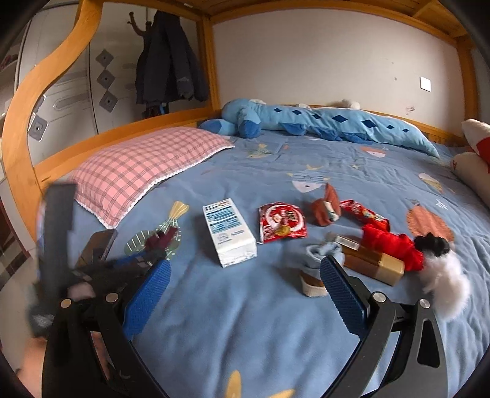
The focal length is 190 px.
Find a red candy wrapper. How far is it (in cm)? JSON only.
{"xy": [281, 220], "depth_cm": 30.7}
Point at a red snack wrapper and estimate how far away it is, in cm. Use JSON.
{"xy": [366, 216], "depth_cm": 28.3}
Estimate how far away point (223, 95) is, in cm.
123.6
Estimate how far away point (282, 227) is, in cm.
28.5
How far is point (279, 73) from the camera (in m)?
1.018
